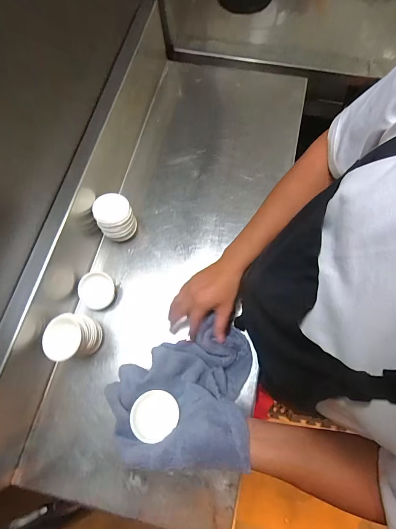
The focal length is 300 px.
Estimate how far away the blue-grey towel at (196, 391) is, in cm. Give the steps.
Edge pixels: (210, 314), (210, 468)
Real span: about 25.7 cm
Apparent span = 468 - 314 = 154 px
Distance from the camera = focal length * real span / apparent span = 300 * 25.7 / 154 = 50.1 cm
